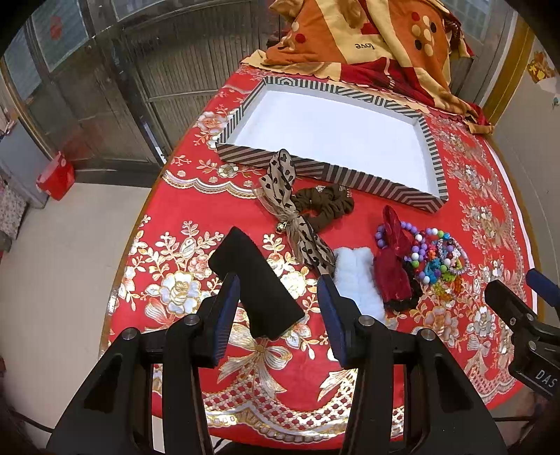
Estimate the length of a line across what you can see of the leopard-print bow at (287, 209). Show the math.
Actual size ≈ 12.5 cm
Opposite edges: (268, 166), (313, 268)
Apparent size = √((313 − 268)² + (268 − 166)²) = 111 px
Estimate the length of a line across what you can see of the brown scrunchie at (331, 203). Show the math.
Actual size ≈ 4.3 cm
Opposite edges: (314, 187), (334, 219)
Apparent size = √((334 − 314)² + (219 − 187)²) = 38 px
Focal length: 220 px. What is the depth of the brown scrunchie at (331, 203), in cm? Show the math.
Depth = focal length × actual size / apparent size = 220 × 4.3 / 38 = 24.9 cm
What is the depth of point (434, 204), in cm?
23.9
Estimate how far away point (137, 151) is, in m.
1.150
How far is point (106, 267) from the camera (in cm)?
106.3
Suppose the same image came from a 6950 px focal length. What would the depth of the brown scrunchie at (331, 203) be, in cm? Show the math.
Depth = focal length × actual size / apparent size = 6950 × 4.3 / 38 = 786.4 cm
